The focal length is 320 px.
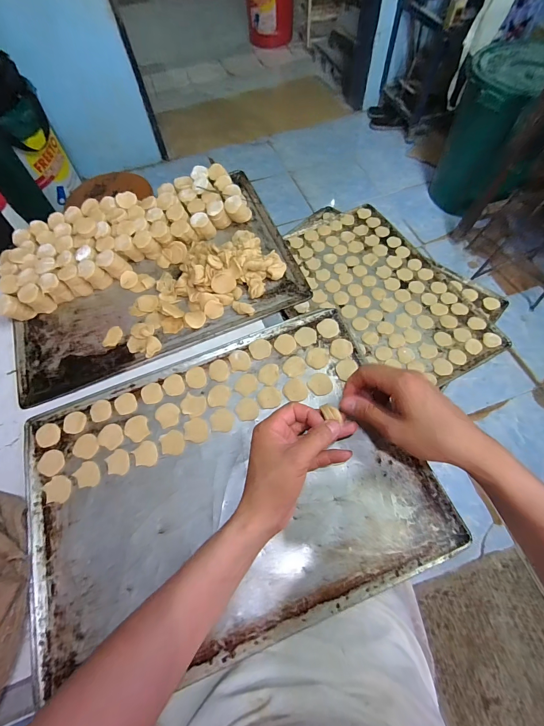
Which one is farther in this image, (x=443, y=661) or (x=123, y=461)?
(x=443, y=661)

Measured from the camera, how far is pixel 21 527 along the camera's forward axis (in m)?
0.365

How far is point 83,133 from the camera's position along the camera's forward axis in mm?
1684

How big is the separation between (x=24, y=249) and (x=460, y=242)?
1697 millimetres

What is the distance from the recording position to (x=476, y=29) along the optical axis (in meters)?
1.352

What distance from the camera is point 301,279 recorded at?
1.652ft

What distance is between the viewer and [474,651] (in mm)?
897

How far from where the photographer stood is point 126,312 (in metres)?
0.502

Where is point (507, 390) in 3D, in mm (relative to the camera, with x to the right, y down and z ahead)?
(907, 105, 1218)

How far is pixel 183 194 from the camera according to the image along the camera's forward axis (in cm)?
55.9

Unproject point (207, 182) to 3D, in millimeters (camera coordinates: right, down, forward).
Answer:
(-114, -319, 561)

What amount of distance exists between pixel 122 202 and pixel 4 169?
1.397 m

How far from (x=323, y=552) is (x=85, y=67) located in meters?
2.201

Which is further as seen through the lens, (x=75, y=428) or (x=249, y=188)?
(x=249, y=188)

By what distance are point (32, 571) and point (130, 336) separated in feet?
1.002

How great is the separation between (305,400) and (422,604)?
950mm

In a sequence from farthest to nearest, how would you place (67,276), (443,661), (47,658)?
(443,661), (67,276), (47,658)

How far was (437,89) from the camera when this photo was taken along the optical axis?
1.664m

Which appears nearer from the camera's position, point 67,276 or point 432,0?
point 67,276

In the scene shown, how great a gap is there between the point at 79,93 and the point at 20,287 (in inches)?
67.58

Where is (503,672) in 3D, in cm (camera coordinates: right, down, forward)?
(64.4, 85.9, 87.9)

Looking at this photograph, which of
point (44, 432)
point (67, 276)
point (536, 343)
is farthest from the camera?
point (536, 343)

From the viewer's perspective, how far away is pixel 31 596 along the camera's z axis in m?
0.339
